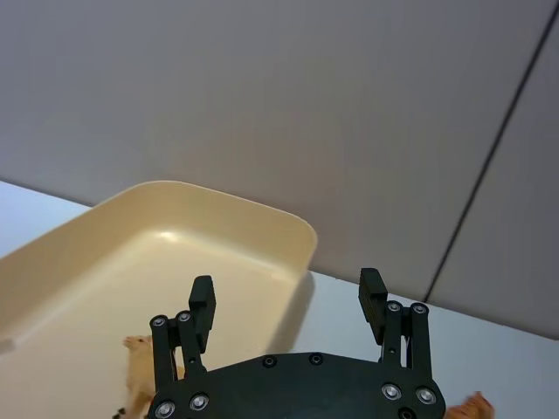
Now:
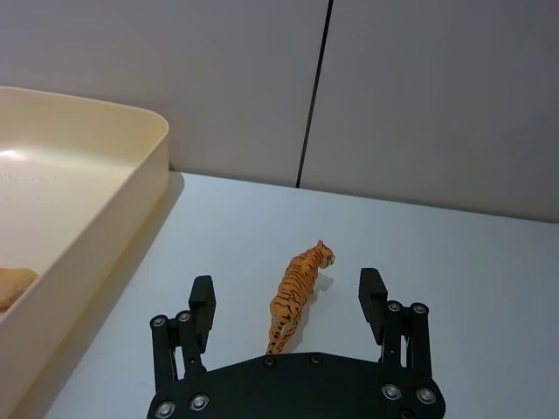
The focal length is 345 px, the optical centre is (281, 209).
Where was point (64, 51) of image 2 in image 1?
[232, 157]
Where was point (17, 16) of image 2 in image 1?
[203, 129]
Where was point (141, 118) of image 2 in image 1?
[287, 221]
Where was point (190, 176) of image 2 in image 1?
[321, 276]
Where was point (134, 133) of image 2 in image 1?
[278, 233]
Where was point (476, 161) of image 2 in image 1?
out of view
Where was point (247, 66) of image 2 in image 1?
[398, 187]
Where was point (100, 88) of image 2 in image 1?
[254, 189]
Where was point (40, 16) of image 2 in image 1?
[222, 129]
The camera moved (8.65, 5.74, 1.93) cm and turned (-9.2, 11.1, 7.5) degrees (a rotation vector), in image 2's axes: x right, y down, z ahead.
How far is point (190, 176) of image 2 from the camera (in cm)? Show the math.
Match in image 1: (321, 276)
Lens distortion: small
Without the rotation = (321, 276) rotated by (9.2, -11.1, -7.5) degrees = (258, 218)
Shift in x = 258 - 190 = 68 px
Pixels from centre = 258 - 281 = -23 px
Depth = (focal length * move right - pixels from centre * move ahead) / shift = (345 * 8.65 - (-23) * 1.93) / 68 = (2984.25 - (-44.39)) / 68 = 3028.64 / 68 = 44.5 cm
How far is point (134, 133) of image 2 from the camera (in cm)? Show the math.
Match in image 1: (278, 233)
Lens distortion: small
Without the rotation = (278, 233) rotated by (9.2, -11.1, -7.5) degrees = (210, 182)
Shift in x = 210 - 134 = 76 px
Pixels from centre = 210 - 281 = -71 px
Depth = (focal length * move right - pixels from centre * move ahead) / shift = (345 * 8.65 - (-71) * 1.93) / 76 = (2984.25 - (-137.03)) / 76 = 3121.28 / 76 = 41.1 cm
